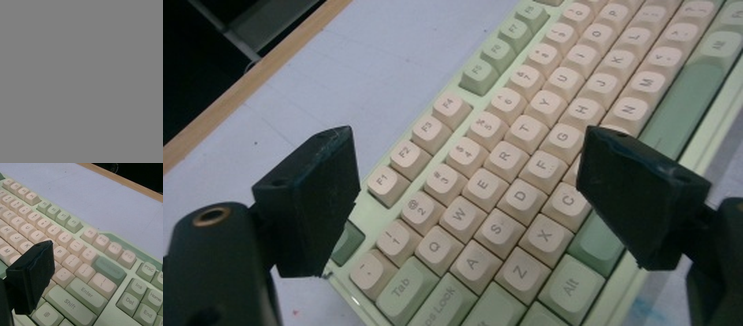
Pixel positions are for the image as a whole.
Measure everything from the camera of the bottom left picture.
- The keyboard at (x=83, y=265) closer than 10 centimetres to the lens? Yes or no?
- No.
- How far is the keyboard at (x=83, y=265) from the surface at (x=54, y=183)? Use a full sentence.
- Measured in 3D, the distance from the keyboard at (x=83, y=265) to the surface at (x=54, y=183) is 26.1 centimetres.
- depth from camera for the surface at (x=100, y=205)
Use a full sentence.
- Relative to the camera, the surface at (x=100, y=205) sits at a depth of 31.0 centimetres.
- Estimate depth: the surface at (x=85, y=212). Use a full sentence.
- From where the picture was taken, the surface at (x=85, y=212) is about 28.8 centimetres away.
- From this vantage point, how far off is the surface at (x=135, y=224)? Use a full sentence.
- The surface at (x=135, y=224) appears at a camera distance of 27.8 centimetres.
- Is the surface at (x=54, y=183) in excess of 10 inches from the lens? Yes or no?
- Yes.
